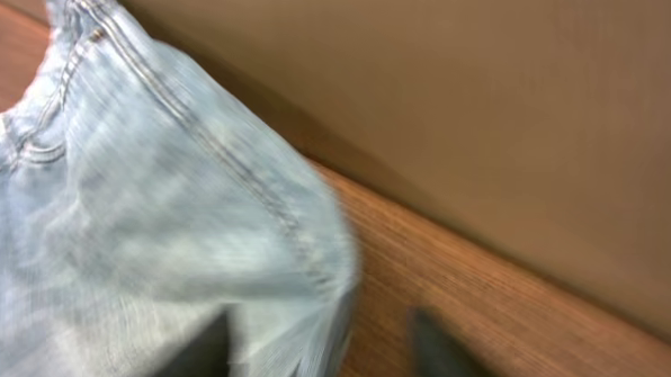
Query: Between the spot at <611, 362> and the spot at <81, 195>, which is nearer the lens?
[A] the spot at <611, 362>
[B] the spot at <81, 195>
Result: A
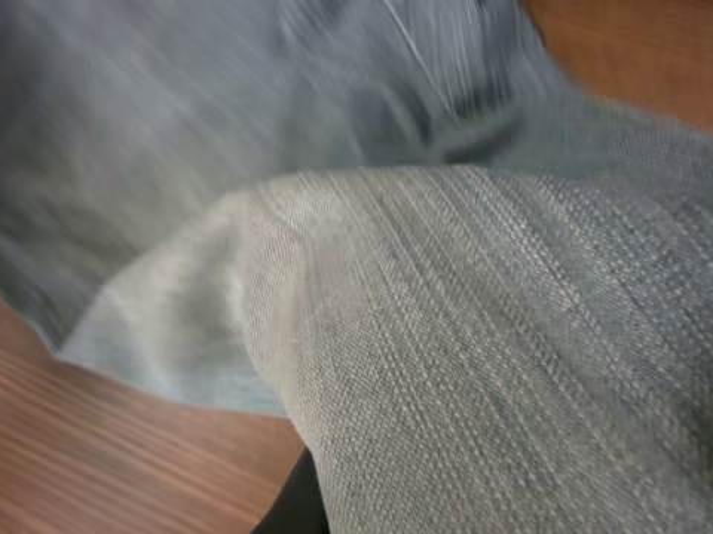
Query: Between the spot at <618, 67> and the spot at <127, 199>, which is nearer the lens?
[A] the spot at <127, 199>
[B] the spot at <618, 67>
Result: B
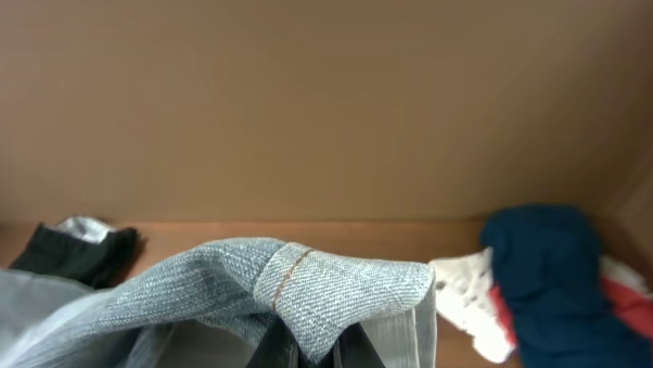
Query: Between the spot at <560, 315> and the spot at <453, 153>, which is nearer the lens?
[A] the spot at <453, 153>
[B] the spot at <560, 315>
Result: B
